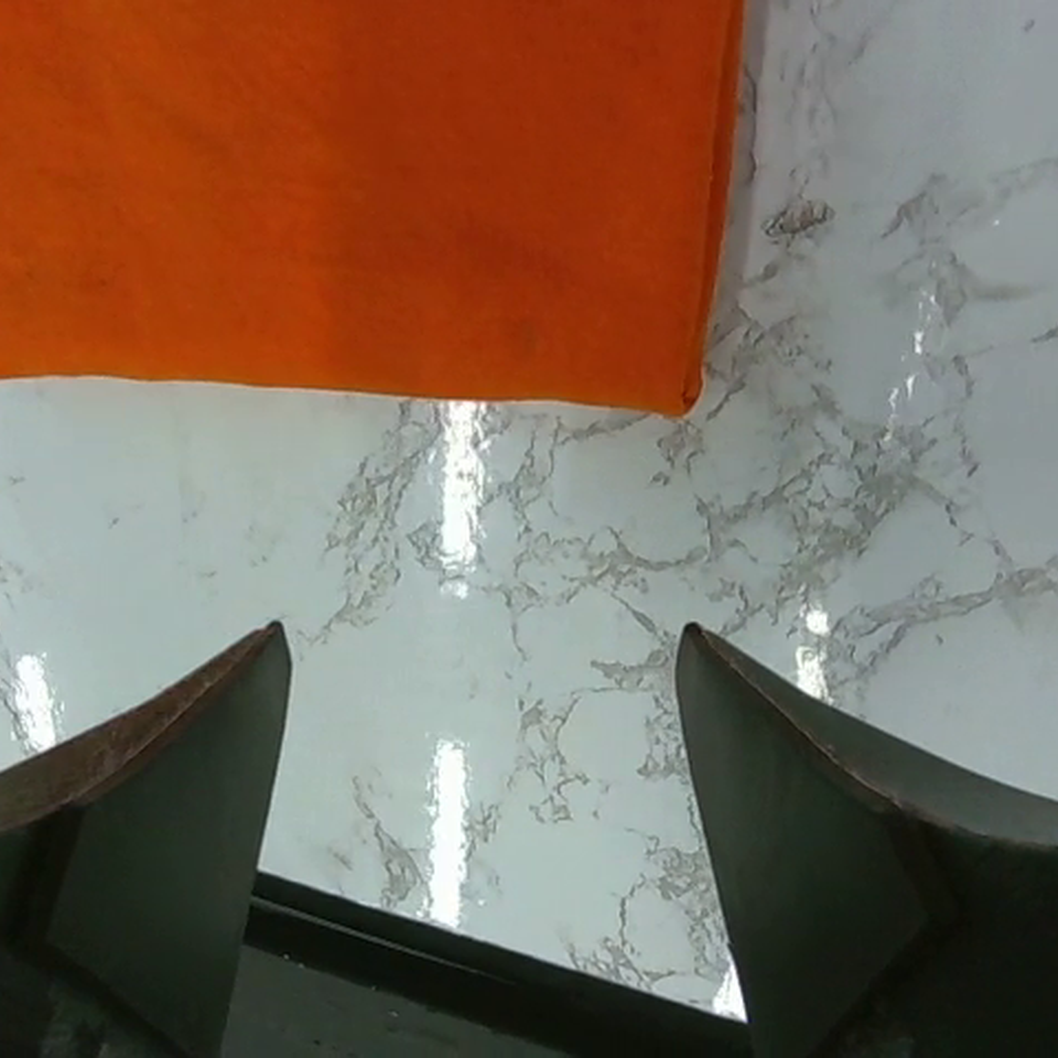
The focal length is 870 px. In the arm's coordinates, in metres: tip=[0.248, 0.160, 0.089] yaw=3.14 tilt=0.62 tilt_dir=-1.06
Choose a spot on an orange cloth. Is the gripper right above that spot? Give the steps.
Orange cloth: pixel (380, 197)
Spot straight below the gripper: (584, 519)
Offset right in the image ≈ -0.042 m
Offset up in the image ≈ 0.076 m
Image right, in the arm's axes = (cos(yaw), sin(yaw)) = (cos(3.14), sin(3.14)) = (-1.000, 0.002)
Image up, in the arm's axes = (-sin(yaw), cos(yaw)) = (-0.002, -1.000)
Move = offset right * image right + offset up * image up = -0.042 * (-1.000, 0.002) + 0.076 * (-0.002, -1.000) = (0.042, -0.076) m
New position = tip + move = (0.248, 0.160) + (0.042, -0.076) = (0.290, 0.084) m
Length of the move = sqrt(0.042^2 + (-0.076)^2) = 0.087 m
Lined up (within 0.02 m)? 0.087 >= 0.02, so no
